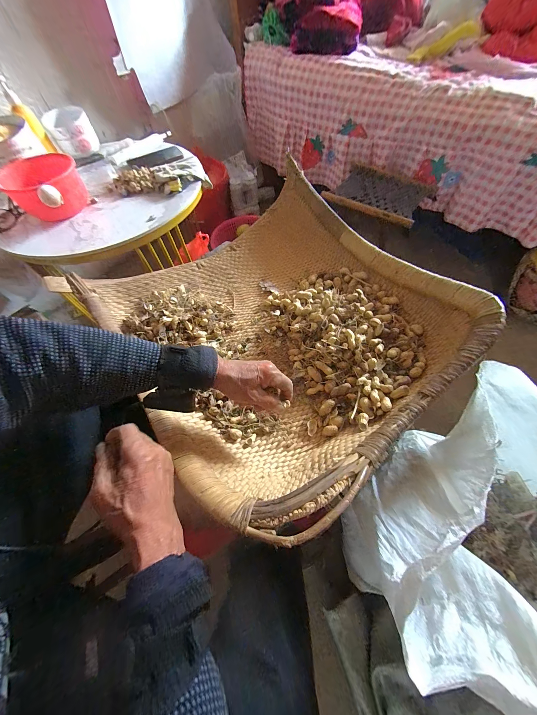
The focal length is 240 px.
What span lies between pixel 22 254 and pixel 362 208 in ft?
3.103

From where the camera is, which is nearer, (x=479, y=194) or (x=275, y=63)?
(x=479, y=194)

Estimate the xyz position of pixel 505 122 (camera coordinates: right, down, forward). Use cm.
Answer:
(69.2, -68.6, 71.0)

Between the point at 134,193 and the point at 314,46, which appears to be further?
the point at 314,46

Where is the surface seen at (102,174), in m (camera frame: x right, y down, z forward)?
(-0.526, -0.579, 0.770)

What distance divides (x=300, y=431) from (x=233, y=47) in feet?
5.671

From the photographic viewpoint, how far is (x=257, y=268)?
66.7 centimetres

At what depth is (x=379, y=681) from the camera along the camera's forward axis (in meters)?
0.470

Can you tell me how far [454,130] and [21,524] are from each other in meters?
1.452

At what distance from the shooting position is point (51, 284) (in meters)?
0.534

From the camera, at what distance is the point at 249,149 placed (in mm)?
1188

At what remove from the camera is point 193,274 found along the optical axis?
0.641 meters

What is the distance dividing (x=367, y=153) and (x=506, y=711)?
1339 mm

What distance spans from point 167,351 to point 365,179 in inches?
37.45

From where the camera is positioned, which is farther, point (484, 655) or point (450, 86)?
point (450, 86)

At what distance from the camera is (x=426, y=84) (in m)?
0.809

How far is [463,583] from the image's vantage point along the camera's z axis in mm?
250

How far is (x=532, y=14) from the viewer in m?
0.812

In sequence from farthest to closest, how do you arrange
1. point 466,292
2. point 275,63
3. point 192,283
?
1. point 275,63
2. point 192,283
3. point 466,292

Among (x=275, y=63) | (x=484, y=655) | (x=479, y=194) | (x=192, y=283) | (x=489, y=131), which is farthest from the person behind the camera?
(x=275, y=63)

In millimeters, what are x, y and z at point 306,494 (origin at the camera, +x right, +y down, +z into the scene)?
(43, 157, 280)

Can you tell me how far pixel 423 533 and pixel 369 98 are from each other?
4.139 ft

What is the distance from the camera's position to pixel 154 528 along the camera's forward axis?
0.247m
